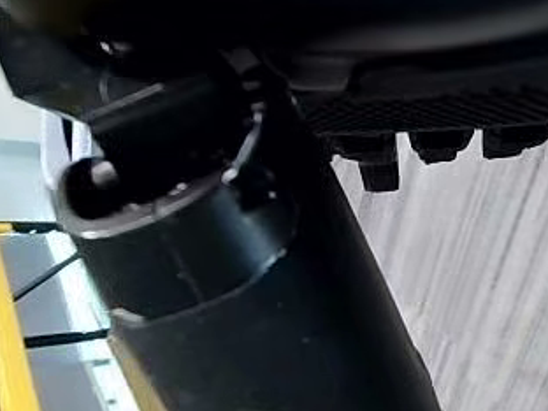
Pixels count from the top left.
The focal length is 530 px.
**Question:** What is the direct line distance between pixel (208,376) and pixel (345,144) (millimetres)?
**Answer:** 53 millimeters

**Question:** what's the real distance pixel (280,285) to pixel (232,369)
Give it in millimetres.
**Answer:** 12 millimeters

**Question:** Between pixel (543,199) and pixel (297,260), how far is it (millimetres)?
**Answer:** 716 millimeters

**Question:** I'd like the distance from the camera to pixel (280,285). Give it in millimetres.
**Answer:** 60 millimeters

**Question:** Depth of pixel (208,376) from the viewer (millimetres)?
**Answer:** 64 millimeters

